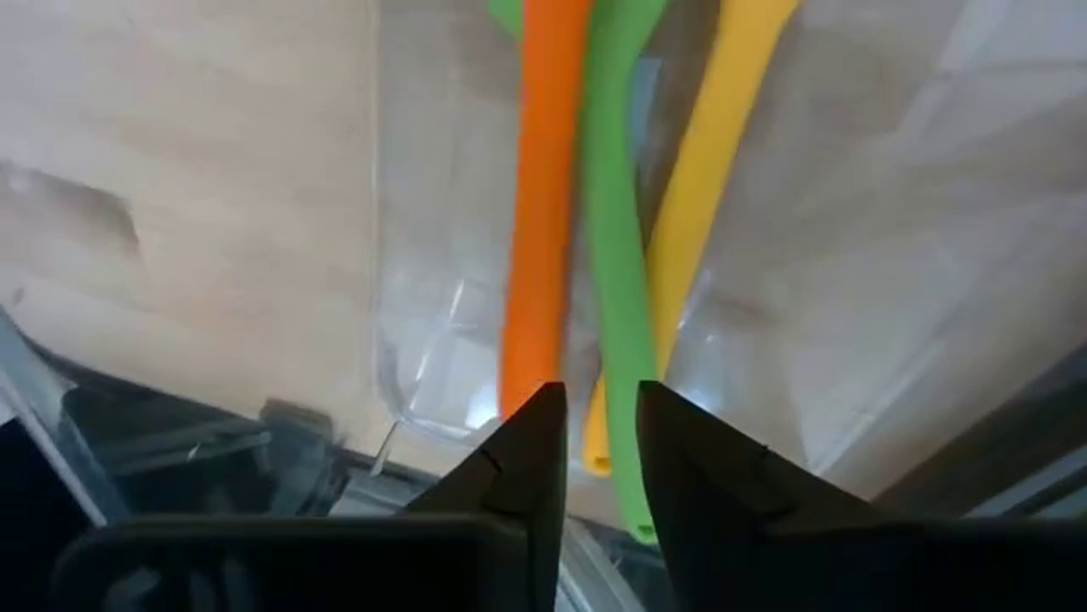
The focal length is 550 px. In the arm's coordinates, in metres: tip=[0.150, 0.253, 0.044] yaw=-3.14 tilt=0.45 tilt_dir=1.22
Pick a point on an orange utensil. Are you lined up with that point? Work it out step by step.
Orange utensil: pixel (522, 340)
Spot straight below the gripper: (611, 304)
Offset right in the picture ≈ -0.021 m
Offset up in the picture ≈ -0.012 m
Picture right, in the arm's axes = (cos(yaw), sin(yaw)) = (cos(-3.14), sin(-3.14)) = (-1.000, -0.002)
Picture up, in the arm's axes = (-sin(yaw), cos(yaw)) = (0.002, -1.000)
Move = offset right × picture right + offset up × picture up = -0.021 × (-1.000, -0.002) + (-0.012) × (0.002, -1.000) = (0.021, 0.012) m
New position = tip + move = (0.150, 0.253) + (0.021, 0.012) = (0.171, 0.265) m
Length of the move = √(0.021² + 0.012²) = 0.024 m
Lined up (within 0.02 m)? 0.024 ≥ 0.02, so no
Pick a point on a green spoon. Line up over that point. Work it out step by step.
Green spoon: pixel (620, 315)
Spot straight below the gripper: (611, 304)
Offset right in the picture ≈ 0.002 m
Offset up in the picture ≈ -0.002 m
Picture right, in the arm's axes = (cos(yaw), sin(yaw)) = (cos(-3.14), sin(-3.14)) = (-1.000, -0.002)
Picture up, in the arm's axes = (-sin(yaw), cos(yaw)) = (0.002, -1.000)
Move = offset right × picture right + offset up × picture up = 0.002 × (-1.000, -0.002) + (-0.002) × (0.002, -1.000) = (-0.002, 0.002) m
New position = tip + move = (0.150, 0.253) + (-0.002, 0.002) = (0.148, 0.255) m
Length of the move = √((-0.002)² + 0.002²) = 0.003 m
Already lined up (within 0.02 m)? 0.003 < 0.02, so yes
